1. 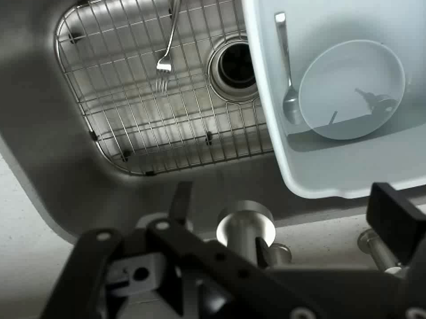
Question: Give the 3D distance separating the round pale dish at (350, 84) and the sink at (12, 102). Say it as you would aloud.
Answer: fifty-six centimetres

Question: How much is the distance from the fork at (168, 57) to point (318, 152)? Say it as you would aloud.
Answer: thirty-three centimetres

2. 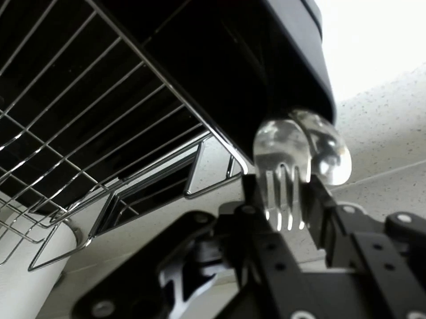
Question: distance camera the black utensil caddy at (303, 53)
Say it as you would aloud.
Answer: fifteen centimetres

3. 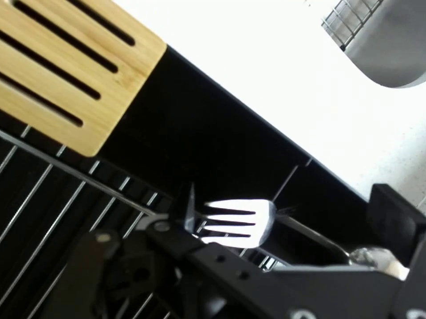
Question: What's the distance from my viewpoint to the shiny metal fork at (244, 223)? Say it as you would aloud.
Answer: eighteen centimetres

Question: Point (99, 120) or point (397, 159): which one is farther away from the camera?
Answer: point (397, 159)

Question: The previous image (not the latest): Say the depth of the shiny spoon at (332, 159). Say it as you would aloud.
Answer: sixteen centimetres

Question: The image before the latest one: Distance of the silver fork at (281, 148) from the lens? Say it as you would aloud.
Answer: sixteen centimetres

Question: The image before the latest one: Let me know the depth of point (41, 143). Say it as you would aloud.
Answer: thirty-seven centimetres

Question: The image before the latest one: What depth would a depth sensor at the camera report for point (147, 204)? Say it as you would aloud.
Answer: thirty-four centimetres

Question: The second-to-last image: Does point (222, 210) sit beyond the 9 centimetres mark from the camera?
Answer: yes

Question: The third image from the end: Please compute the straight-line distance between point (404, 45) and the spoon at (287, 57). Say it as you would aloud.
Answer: twenty centimetres

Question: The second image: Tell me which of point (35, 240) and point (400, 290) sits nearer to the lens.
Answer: point (400, 290)

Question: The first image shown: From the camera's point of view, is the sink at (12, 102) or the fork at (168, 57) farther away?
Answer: the fork

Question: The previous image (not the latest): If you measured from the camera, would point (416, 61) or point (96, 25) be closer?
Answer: point (96, 25)

